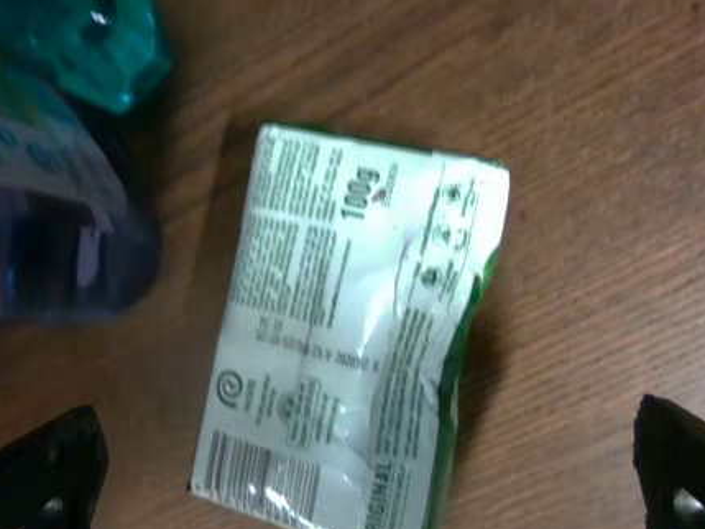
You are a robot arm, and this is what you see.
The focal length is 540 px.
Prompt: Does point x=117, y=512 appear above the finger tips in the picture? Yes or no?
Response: No.

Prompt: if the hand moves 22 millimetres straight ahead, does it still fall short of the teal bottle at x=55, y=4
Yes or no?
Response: Yes.

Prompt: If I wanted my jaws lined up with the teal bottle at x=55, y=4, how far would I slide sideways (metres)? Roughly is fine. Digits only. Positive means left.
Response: 0.06

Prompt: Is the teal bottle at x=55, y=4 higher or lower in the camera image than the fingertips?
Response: Higher.

